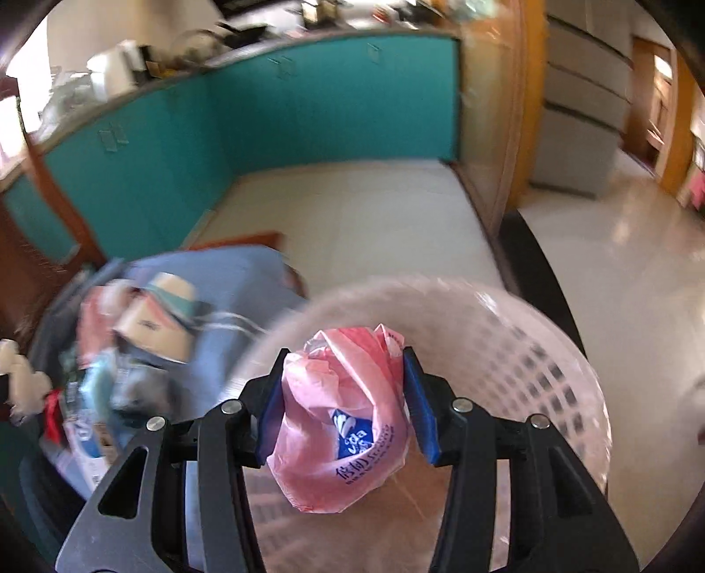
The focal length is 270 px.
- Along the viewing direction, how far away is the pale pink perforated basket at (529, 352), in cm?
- 18.9 centimeters, roughly.
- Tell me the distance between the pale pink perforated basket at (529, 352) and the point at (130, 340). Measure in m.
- Approximately 0.388 meters.
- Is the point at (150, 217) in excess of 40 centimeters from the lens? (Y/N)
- Y
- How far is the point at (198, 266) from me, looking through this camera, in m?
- Approximately 0.326 meters.
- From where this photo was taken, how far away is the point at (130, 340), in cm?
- Depth: 21.5 centimeters.
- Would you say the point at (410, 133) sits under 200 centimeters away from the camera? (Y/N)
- Y
